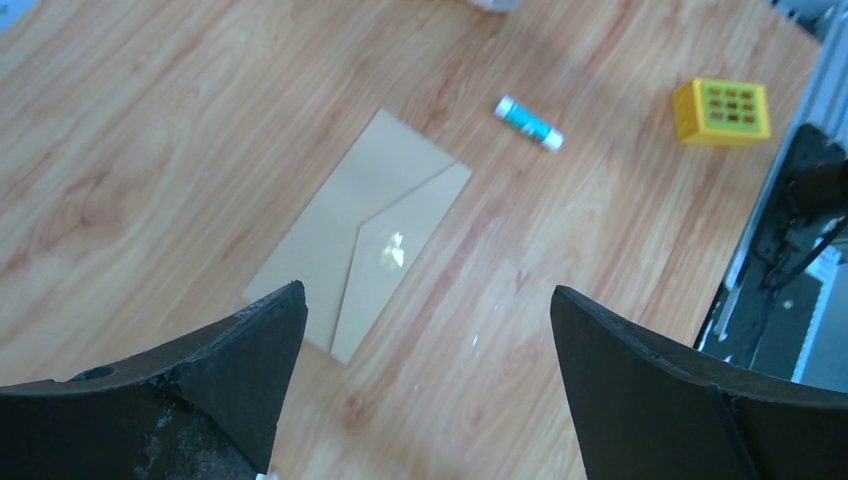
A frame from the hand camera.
Work out how far the gripper fingertips are from the green glue stick. Report lengths in centimeters.
=> 33.6 cm.
Where does the envelope sit laterally compared with the fingertips? Report lengths in centimeters.
=> Left 7.6 cm.
Compute the distance along the gripper's forward axis from the finger tips to the envelope. Report lengths in centimeters.
=> 16.5 cm.
